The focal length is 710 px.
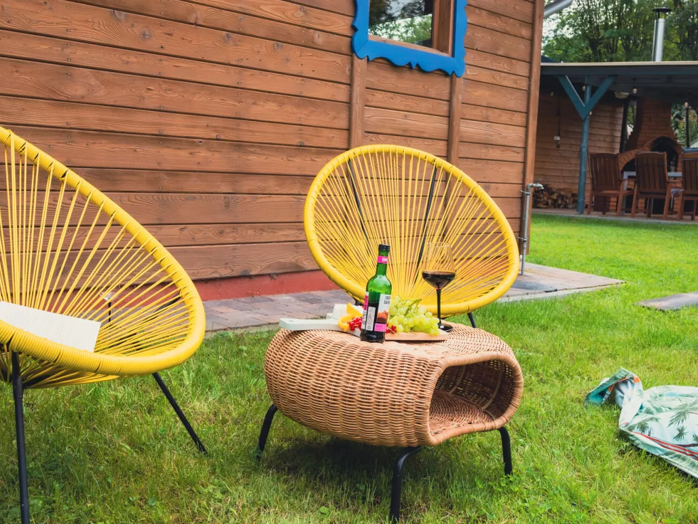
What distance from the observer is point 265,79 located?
4163mm

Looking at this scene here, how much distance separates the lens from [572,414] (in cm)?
247

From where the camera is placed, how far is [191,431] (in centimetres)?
195

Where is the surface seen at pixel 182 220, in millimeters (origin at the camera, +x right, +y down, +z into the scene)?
(-921, -230, 3881)

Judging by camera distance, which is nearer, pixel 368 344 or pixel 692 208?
pixel 368 344

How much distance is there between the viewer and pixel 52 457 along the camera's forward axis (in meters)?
1.88

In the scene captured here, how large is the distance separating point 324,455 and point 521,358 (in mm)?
1341

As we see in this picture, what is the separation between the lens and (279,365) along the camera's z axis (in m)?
1.91

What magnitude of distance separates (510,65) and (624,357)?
311 centimetres

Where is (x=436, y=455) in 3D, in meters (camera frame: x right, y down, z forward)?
(0.26, 0.58, 2.13)

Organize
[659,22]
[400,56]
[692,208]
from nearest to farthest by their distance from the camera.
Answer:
[400,56] < [692,208] < [659,22]

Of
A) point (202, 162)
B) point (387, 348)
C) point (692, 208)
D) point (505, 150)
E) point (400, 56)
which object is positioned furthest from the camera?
point (692, 208)

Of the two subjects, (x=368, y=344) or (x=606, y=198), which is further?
(x=606, y=198)

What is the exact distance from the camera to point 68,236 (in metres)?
3.49

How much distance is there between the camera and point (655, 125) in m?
15.3

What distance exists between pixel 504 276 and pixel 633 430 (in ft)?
2.64

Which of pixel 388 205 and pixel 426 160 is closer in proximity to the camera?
pixel 426 160

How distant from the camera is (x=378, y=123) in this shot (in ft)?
15.6

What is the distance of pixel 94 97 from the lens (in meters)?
3.48

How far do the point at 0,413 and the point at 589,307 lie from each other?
3373mm

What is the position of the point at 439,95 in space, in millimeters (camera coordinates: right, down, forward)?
(652, -1201, 5112)

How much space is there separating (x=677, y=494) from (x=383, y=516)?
0.81m

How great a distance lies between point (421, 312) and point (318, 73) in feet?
8.89
